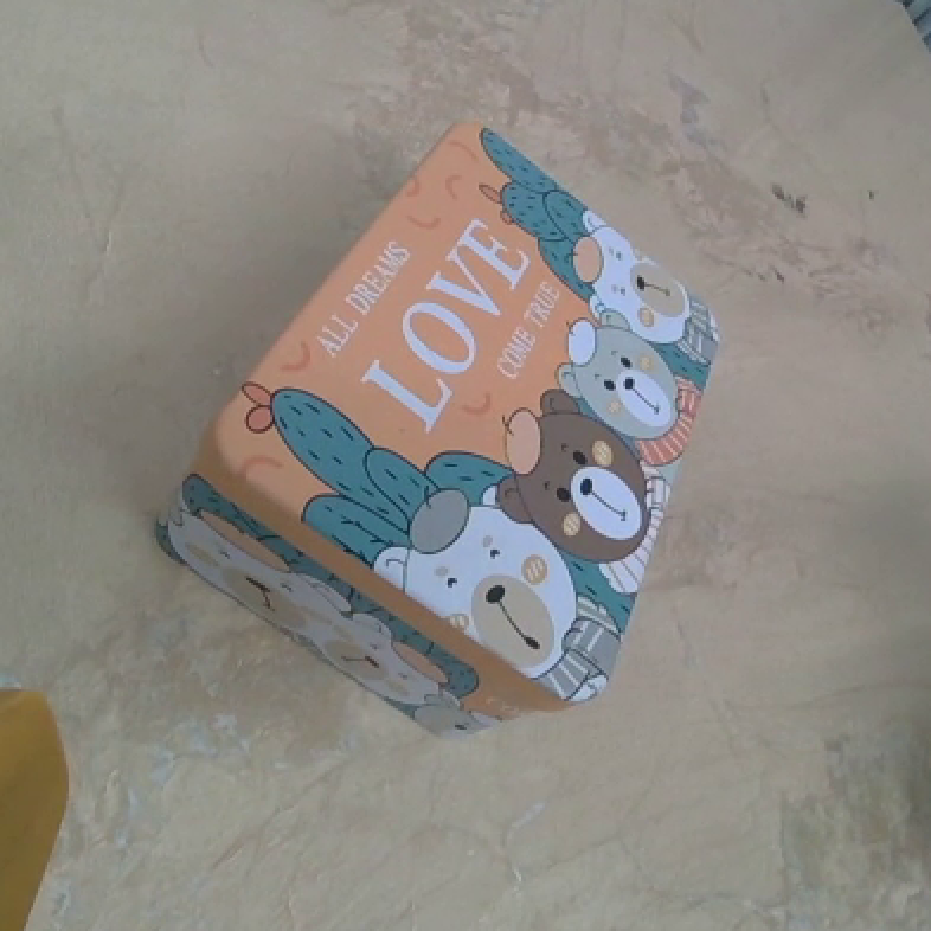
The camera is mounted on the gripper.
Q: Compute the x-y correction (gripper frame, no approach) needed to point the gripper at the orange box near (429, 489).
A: Left 2.2 centimetres / down 6.7 centimetres
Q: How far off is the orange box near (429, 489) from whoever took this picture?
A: 25.5 centimetres
